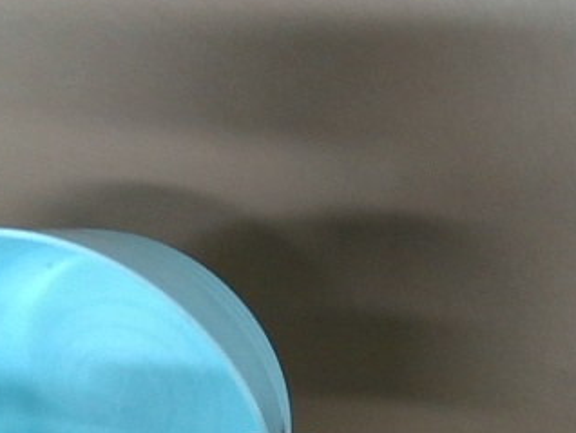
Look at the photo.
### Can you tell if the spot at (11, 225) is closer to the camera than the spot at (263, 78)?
no

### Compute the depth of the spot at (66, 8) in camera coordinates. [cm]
21cm or so.

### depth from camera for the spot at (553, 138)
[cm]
About 19cm from the camera.

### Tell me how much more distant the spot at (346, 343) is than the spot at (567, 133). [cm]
Roughly 3cm farther from the camera.

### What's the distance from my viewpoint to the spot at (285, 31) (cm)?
Close to 20cm.

